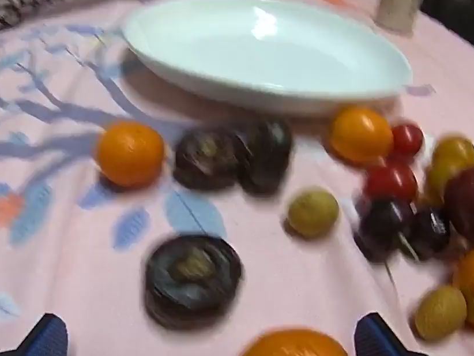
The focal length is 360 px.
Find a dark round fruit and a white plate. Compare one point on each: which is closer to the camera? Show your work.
Dark round fruit: at (191, 274), depth ≈ 13.6 cm
White plate: at (245, 49), depth ≈ 31.2 cm
Compare the depths: 13.6 < 31.2
Closer to the camera: dark round fruit
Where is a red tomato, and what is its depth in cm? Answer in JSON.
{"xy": [393, 180], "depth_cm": 17.0}
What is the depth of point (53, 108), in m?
0.25
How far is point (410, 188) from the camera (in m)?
0.17
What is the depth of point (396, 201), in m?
0.16
